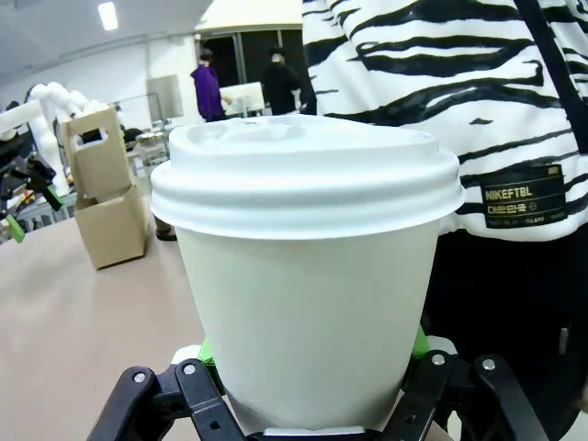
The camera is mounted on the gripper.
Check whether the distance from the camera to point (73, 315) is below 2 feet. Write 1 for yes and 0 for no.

1

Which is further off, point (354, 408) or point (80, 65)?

Between point (354, 408) and point (80, 65), the greater distance from the camera belongs to point (80, 65).

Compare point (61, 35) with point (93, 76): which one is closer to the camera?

In this photo, of point (61, 35) and point (93, 76), the one closer to the camera is point (61, 35).

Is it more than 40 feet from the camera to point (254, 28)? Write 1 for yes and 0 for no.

0

